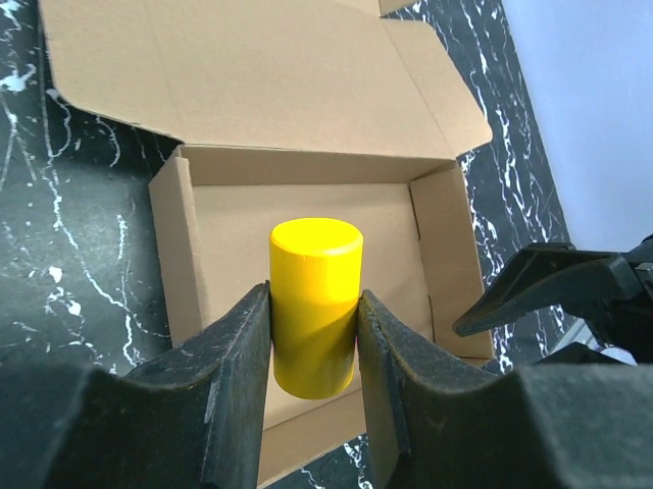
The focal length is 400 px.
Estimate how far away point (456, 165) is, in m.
0.361
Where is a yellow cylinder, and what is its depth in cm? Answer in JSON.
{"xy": [316, 252], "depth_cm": 11.5}
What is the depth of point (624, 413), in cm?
3.1
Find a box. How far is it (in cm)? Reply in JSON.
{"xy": [309, 107], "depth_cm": 28.5}
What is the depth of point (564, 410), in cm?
3.1
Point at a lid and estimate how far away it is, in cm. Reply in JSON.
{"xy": [318, 75], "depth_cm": 30.8}
